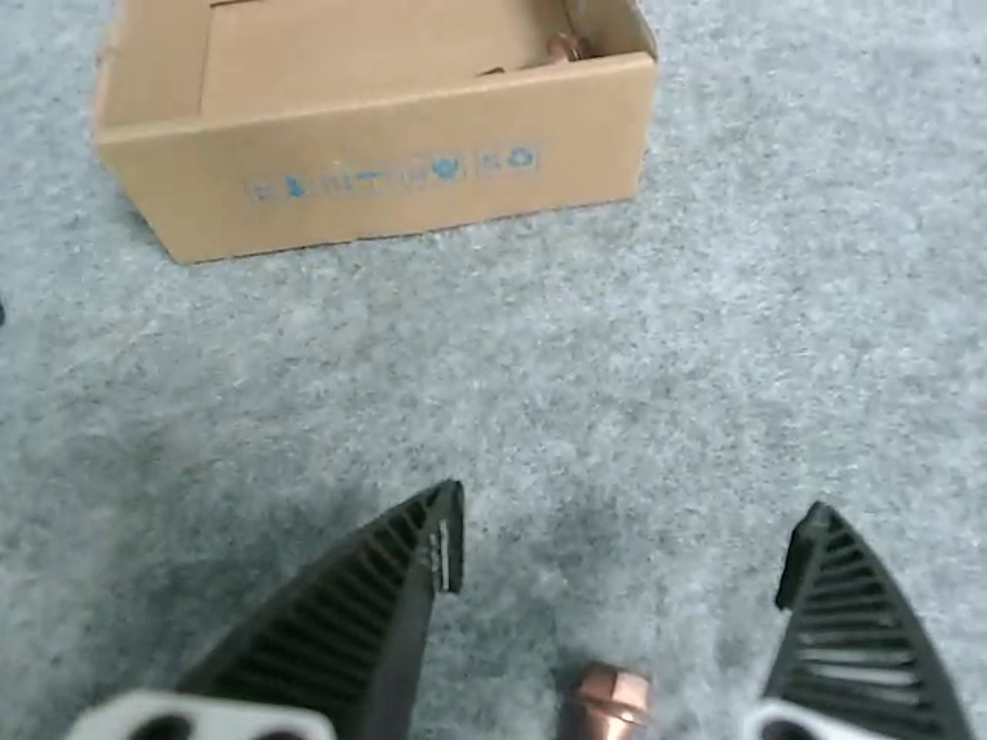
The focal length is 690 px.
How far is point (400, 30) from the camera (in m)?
0.286
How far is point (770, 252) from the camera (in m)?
0.218
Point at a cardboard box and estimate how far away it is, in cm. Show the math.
Location: (370, 147)
Edge pixels: (93, 131), (646, 131)
Apparent size = 646 - 93 = 553 px
Physical size ~ 15.3 cm
Depth = focal length * physical size / apparent size = 690 * 15.3 / 553 = 19.1 cm
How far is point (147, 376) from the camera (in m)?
0.202
